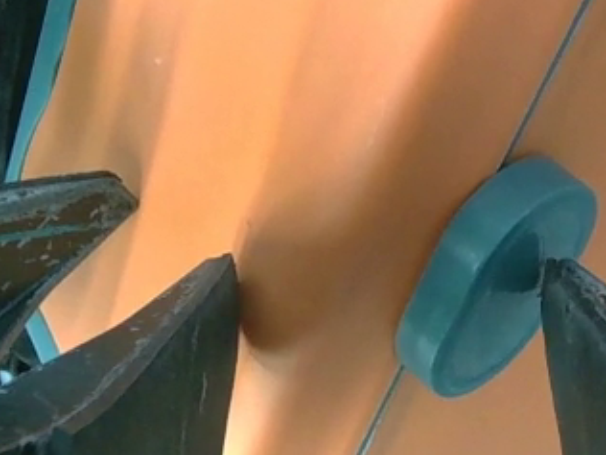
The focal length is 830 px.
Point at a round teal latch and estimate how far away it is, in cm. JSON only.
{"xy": [526, 221], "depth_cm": 14.1}
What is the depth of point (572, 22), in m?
0.135
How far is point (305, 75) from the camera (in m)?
0.140
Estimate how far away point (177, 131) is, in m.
0.172
